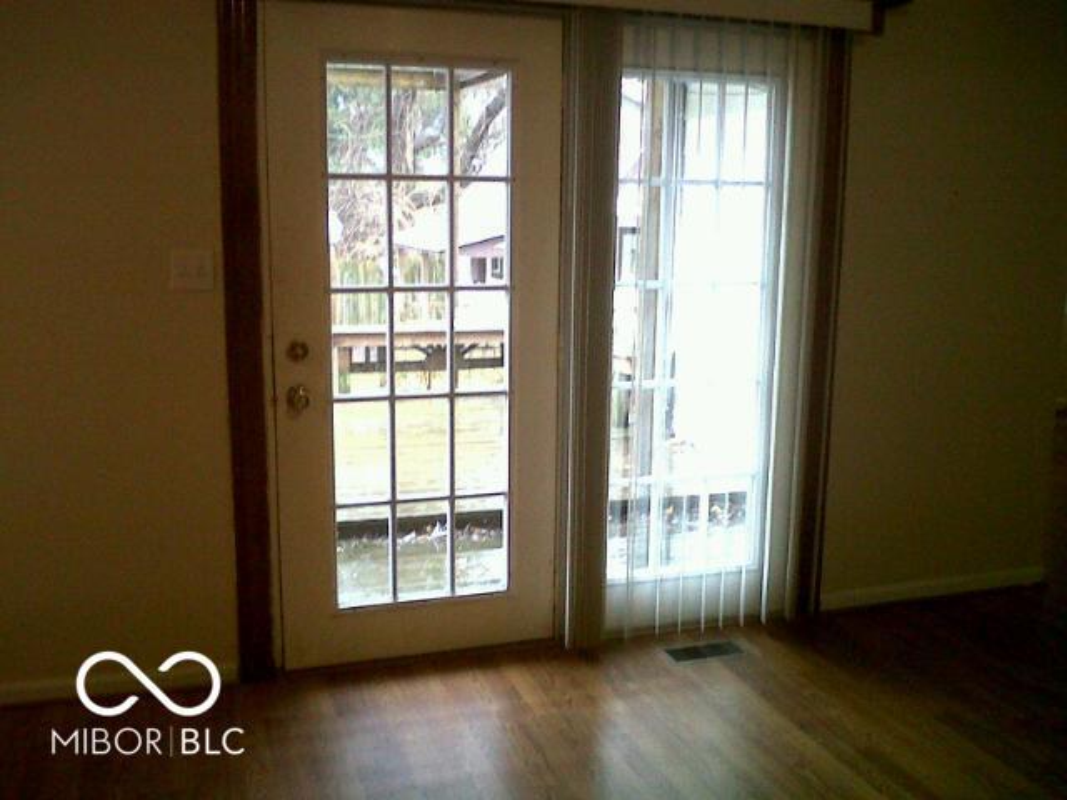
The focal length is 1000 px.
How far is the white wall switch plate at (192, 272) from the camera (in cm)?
278.5
